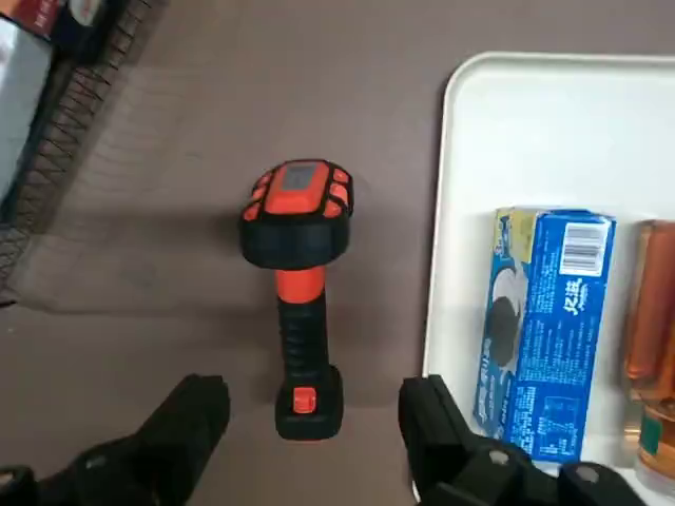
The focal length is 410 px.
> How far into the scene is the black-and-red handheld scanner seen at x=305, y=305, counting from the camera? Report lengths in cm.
25.8 cm
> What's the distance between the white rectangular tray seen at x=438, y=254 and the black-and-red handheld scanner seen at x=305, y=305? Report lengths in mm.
121 mm
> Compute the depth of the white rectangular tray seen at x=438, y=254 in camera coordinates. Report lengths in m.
0.320 m
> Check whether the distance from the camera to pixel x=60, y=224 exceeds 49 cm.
no
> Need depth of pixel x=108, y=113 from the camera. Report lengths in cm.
32.2 cm
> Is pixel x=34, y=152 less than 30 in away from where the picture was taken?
yes
